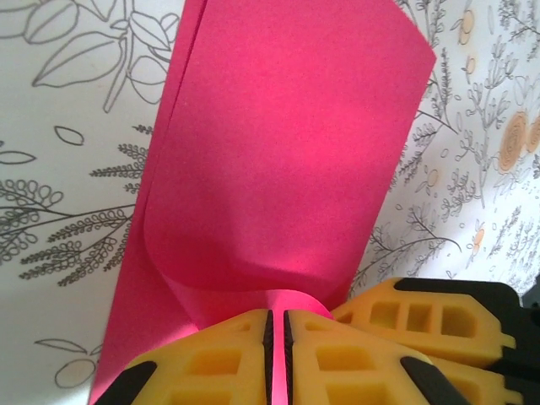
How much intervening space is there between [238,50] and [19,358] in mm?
88

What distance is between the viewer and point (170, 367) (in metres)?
0.06

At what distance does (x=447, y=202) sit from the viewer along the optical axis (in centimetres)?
17.9

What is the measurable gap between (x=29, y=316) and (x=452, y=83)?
0.17 m

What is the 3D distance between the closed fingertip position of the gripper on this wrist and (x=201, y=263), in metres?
0.03

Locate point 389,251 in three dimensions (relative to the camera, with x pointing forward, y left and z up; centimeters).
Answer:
(15.5, -5.5, -2.3)

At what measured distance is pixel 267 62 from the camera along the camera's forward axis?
0.292ft

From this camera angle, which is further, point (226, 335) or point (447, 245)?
point (447, 245)

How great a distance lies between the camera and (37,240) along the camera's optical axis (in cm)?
6.8

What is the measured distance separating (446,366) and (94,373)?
0.10 meters

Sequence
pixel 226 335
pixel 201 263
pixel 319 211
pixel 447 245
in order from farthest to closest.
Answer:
pixel 447 245 > pixel 319 211 > pixel 201 263 > pixel 226 335

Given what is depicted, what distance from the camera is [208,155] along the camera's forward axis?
0.09m

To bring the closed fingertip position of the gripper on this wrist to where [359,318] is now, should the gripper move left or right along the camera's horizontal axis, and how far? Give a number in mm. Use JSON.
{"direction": "right", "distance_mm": 30}

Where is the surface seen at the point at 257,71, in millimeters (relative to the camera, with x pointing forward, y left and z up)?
(88, 4, 35)

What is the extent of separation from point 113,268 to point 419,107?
0.13m

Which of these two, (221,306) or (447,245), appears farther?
(447,245)

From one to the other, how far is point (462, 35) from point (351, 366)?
0.15m

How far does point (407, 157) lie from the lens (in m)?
0.14

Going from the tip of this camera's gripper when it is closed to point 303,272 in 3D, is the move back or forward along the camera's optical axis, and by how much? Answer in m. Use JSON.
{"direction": "forward", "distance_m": 0.028}

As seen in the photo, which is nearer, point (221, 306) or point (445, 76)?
point (221, 306)

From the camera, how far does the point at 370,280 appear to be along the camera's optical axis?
0.15 metres

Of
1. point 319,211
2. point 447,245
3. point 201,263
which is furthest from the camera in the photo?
point 447,245

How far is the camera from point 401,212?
15.2 centimetres

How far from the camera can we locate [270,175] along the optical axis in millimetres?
101

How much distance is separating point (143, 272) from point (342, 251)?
0.257 feet

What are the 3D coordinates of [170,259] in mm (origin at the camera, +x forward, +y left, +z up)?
(88, 28, -15)

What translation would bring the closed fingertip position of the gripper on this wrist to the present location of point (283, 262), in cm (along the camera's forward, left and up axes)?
(2.0, -0.2, 1.4)
